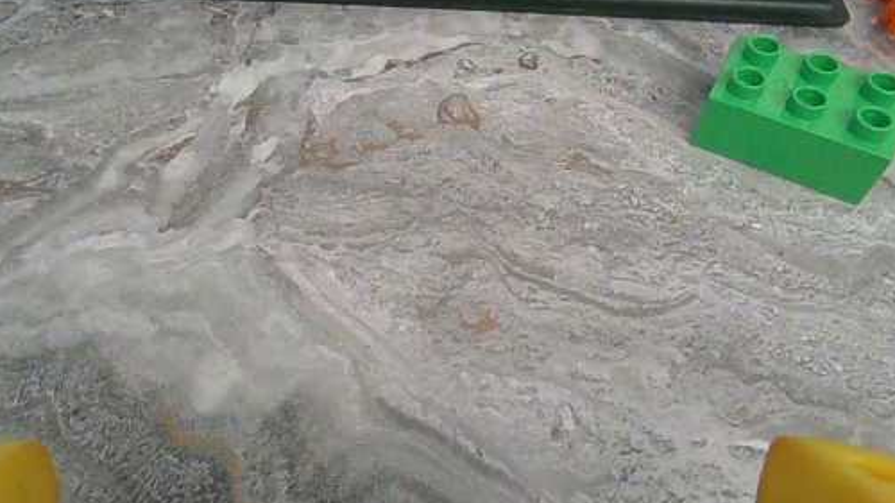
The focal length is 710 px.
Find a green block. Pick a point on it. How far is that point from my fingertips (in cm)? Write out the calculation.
Where the fingertips would meet: at (403, 481), depth ~ 9.3 cm
Green block: at (808, 119), depth ~ 18.8 cm
Ahead = object depth - fingertip depth = 18.8 - 9.3 = 9.5 cm
Right of the fingertips ~ 11.1 cm
Down from the fingertips ~ -6.2 cm
Total distance = sqrt(ahead**2 + right**2 + down**2) = sqrt(9.5**2 + 11.1**2 + (-6.2)**2) = 15.9 cm
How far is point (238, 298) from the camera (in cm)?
18.3
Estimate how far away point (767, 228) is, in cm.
19.0
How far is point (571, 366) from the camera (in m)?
0.168
